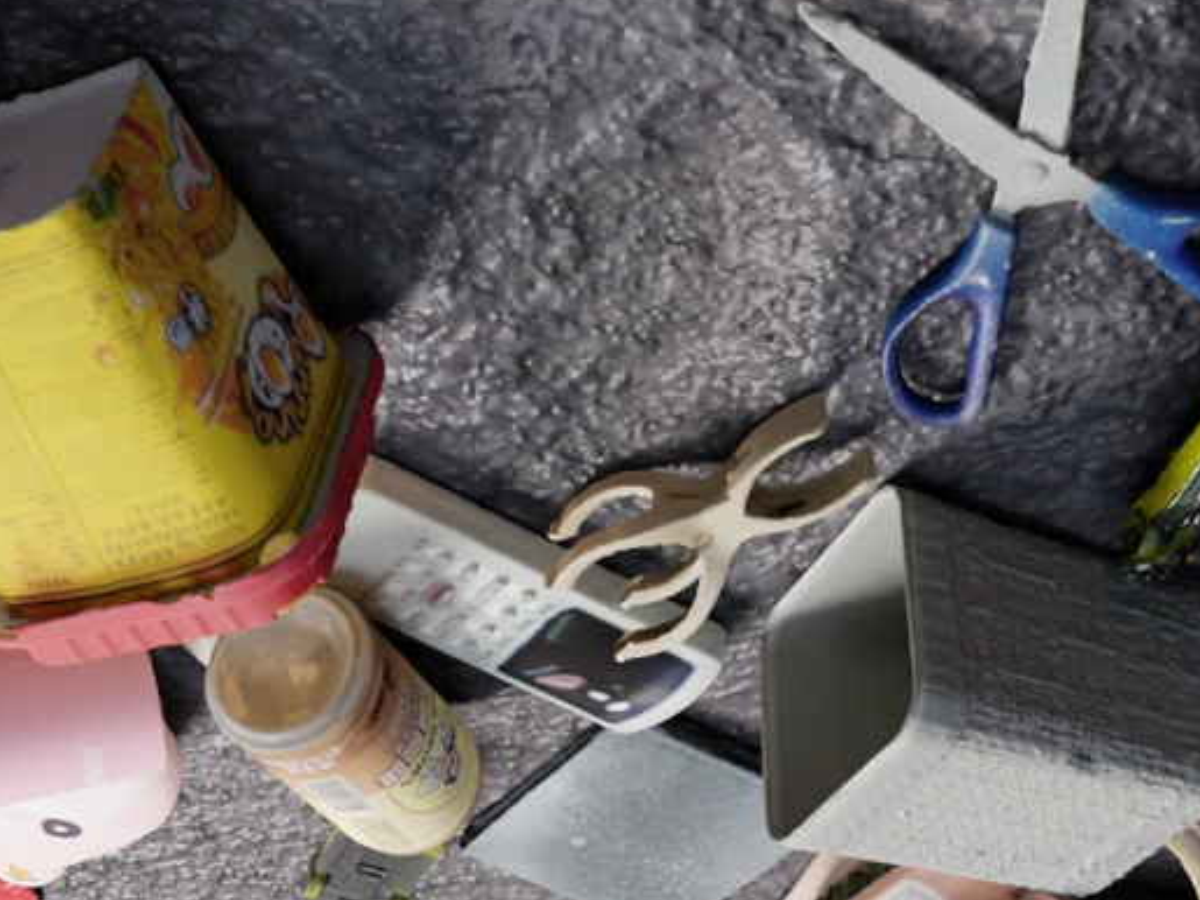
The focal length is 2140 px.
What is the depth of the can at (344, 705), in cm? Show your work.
Edge pixels: (229, 633), (438, 853)
Actual span: about 10.3 cm
Apparent span = sqrt((438 - 229)^2 + (853 - 633)^2) = 303 px
Depth = focal length * actual span / apparent span = 2140 * 10.3 / 303 = 72.7 cm
